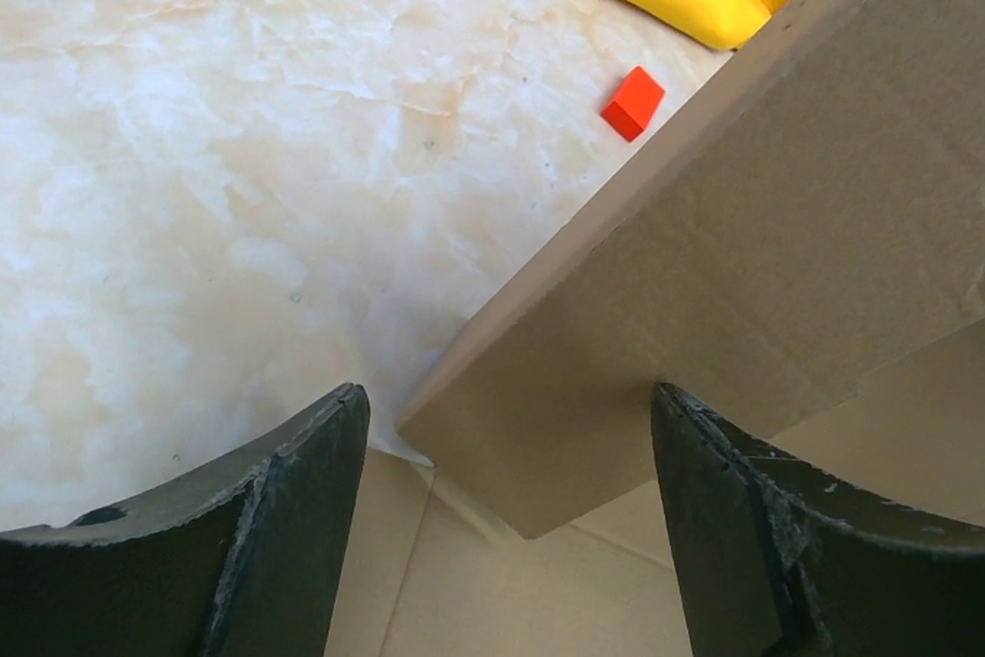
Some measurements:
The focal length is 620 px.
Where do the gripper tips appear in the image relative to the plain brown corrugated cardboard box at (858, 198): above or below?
below

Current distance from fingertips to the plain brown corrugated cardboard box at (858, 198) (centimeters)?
8.5

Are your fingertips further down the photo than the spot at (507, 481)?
no

